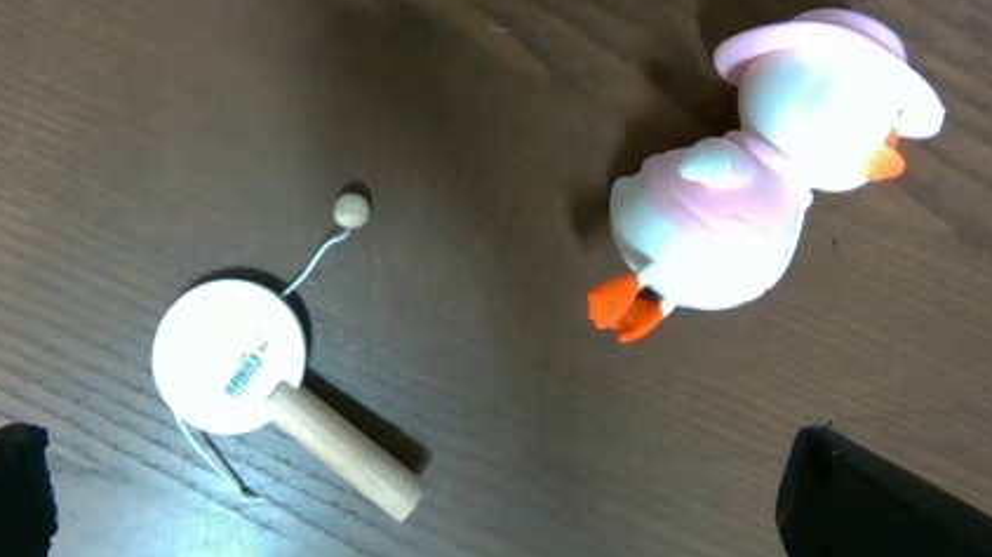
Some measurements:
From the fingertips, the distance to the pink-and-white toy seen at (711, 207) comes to 16 cm.
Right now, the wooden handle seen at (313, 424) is 16 cm from the gripper tips.
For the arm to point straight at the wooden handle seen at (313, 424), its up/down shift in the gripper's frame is 10 cm down.
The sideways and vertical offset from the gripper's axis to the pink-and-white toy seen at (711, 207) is 9 cm to the right and 3 cm down.
